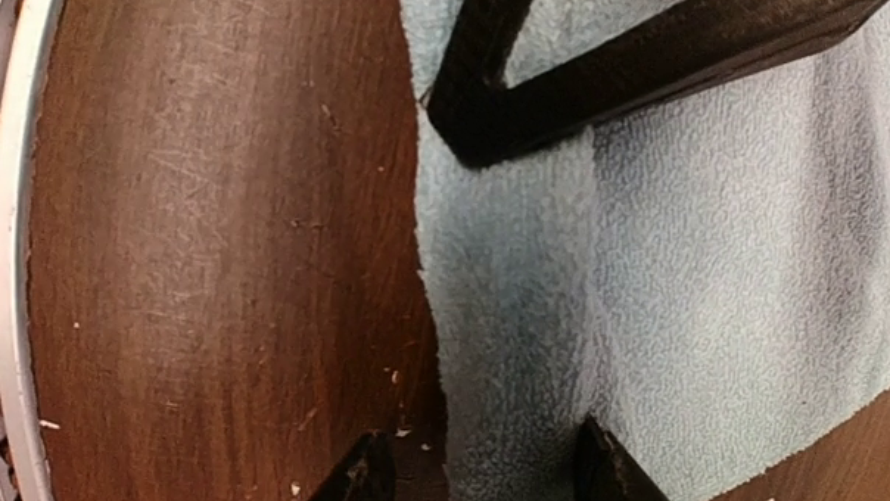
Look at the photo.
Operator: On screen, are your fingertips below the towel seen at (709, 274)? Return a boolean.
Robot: true
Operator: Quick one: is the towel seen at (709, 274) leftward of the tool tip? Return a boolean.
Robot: false
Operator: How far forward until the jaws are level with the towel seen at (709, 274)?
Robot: 3.9 cm
